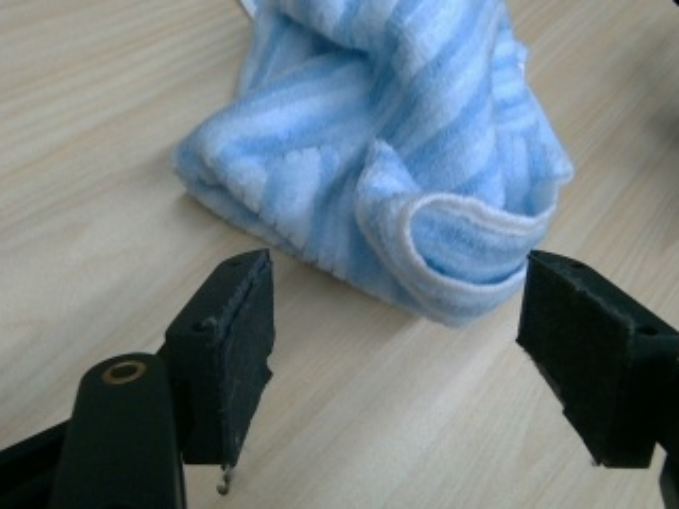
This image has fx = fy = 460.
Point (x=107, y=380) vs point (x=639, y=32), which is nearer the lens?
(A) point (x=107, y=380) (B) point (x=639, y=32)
(A) point (x=107, y=380)
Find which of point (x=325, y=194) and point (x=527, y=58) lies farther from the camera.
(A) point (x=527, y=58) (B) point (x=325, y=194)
(A) point (x=527, y=58)
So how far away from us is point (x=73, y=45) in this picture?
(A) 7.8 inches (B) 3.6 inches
(A) 7.8 inches
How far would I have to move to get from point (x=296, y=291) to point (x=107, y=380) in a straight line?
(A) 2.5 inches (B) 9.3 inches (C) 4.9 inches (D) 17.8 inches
(C) 4.9 inches
